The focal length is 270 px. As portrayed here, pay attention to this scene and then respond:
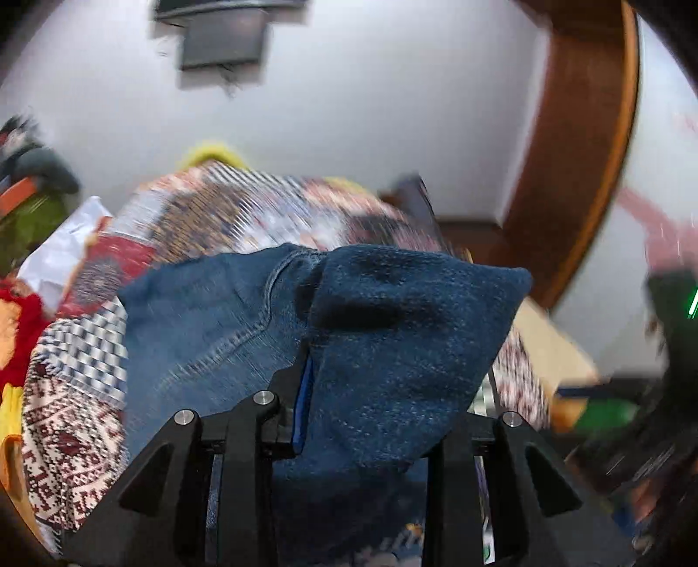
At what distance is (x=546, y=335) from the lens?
34.0cm

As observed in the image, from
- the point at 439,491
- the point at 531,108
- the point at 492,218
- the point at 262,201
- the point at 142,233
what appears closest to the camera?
the point at 439,491

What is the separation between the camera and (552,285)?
103.5 cm

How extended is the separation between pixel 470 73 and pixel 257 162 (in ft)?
4.68

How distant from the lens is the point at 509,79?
49.04 inches

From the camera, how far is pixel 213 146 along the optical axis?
3.608 ft

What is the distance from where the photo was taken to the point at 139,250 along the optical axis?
14.96 inches

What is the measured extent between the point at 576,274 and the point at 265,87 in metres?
1.72

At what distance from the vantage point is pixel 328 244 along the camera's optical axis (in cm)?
41.0

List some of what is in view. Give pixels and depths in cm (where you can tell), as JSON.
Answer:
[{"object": "patterned patchwork bedspread", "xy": [79, 406]}, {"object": "white wall", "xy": [371, 109], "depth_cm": 123.8}]

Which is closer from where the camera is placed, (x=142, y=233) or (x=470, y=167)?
(x=142, y=233)

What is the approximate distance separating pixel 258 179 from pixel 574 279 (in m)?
1.35

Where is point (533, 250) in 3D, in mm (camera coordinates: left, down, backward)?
(-1343, -221, -1626)

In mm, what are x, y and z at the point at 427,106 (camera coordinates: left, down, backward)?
(-454, -1032, -1299)

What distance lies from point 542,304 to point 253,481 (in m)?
1.46

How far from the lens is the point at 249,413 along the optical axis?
2.57 inches

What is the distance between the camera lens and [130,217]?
41.0 centimetres

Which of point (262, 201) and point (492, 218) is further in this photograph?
point (492, 218)
